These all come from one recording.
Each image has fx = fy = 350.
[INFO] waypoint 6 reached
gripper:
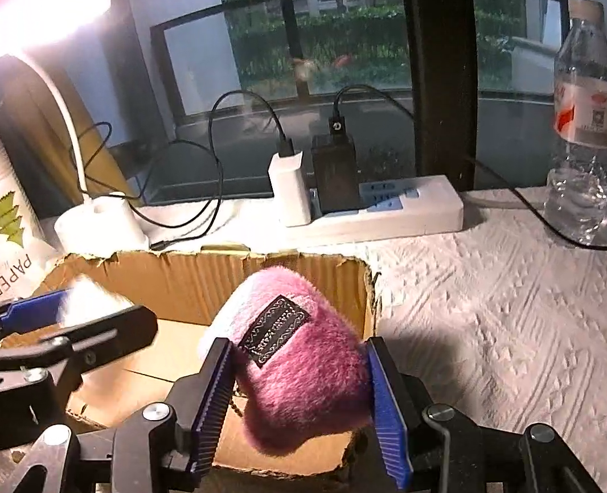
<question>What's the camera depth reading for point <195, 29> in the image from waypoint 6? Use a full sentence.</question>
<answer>In camera coordinates, point <195, 29> in the image from waypoint 6 has a depth of 39.7 centimeters.</answer>
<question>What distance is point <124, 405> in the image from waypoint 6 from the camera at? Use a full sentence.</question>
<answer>The z-distance from the camera to point <124, 405> in the image from waypoint 6 is 21.0 centimeters.</answer>
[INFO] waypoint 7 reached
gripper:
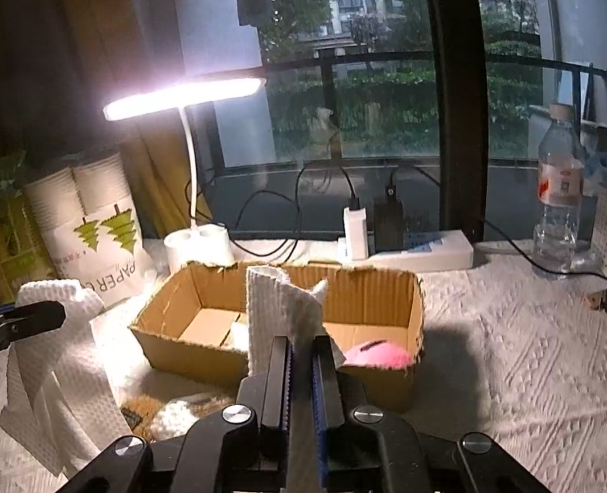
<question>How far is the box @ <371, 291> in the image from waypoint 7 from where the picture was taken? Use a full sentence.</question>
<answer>The box @ <371, 291> in the image from waypoint 7 lies at roughly 34.7 centimeters from the camera.</answer>
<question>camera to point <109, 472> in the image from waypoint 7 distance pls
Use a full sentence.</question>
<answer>Point <109, 472> in the image from waypoint 7 has a depth from the camera of 5.2 centimeters.</answer>
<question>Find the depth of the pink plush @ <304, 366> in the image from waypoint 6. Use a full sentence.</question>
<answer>The camera is separated from the pink plush @ <304, 366> in the image from waypoint 6 by 10.4 centimeters.</answer>
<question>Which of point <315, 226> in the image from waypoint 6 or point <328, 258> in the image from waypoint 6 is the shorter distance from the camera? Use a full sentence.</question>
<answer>When point <315, 226> in the image from waypoint 6 and point <328, 258> in the image from waypoint 6 are compared by distance to the camera, the closer is point <328, 258> in the image from waypoint 6.</answer>
